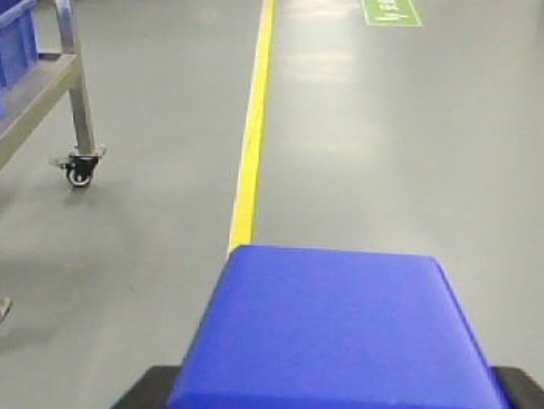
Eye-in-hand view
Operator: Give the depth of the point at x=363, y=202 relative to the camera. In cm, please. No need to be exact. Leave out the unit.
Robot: 218
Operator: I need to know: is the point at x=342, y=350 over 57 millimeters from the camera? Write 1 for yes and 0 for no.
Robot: 1
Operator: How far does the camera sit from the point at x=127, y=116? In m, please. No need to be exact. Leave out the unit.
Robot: 2.69
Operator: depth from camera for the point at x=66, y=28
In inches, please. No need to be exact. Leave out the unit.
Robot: 81
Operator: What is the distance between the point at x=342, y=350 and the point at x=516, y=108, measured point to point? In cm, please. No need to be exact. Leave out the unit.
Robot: 283
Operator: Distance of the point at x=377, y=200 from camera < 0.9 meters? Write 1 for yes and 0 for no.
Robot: 0
